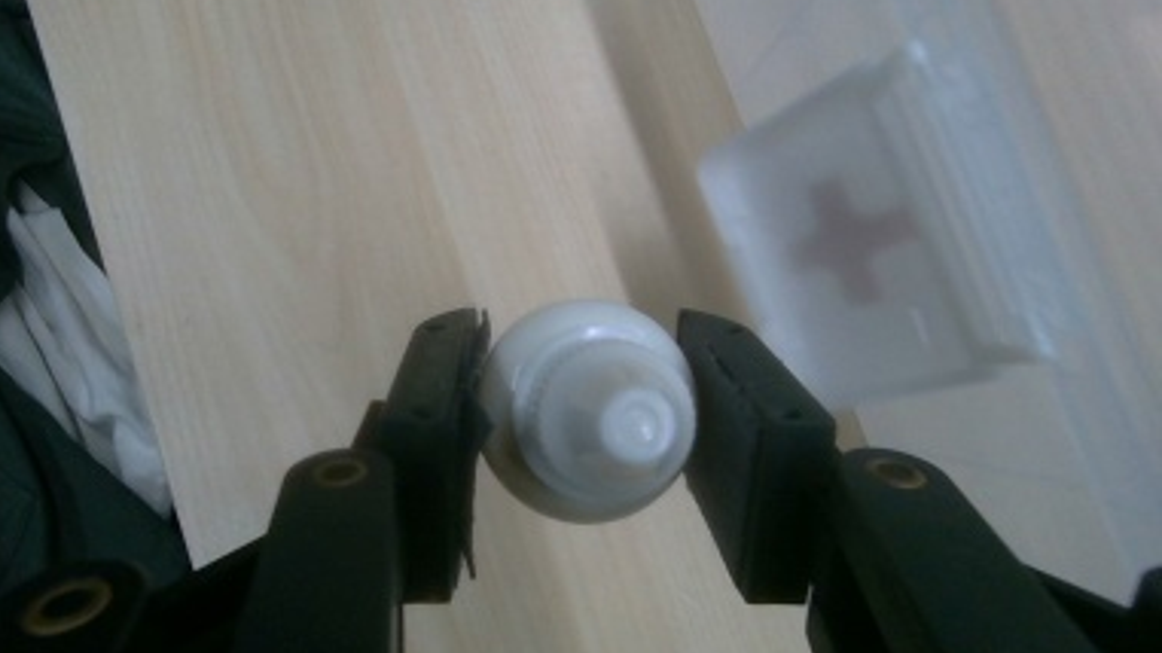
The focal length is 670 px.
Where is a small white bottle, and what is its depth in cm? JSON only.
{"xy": [587, 428], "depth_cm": 7.7}
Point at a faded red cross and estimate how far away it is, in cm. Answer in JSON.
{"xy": [846, 239], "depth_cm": 15.0}
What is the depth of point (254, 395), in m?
0.212
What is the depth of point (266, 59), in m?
0.220
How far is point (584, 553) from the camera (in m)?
0.209
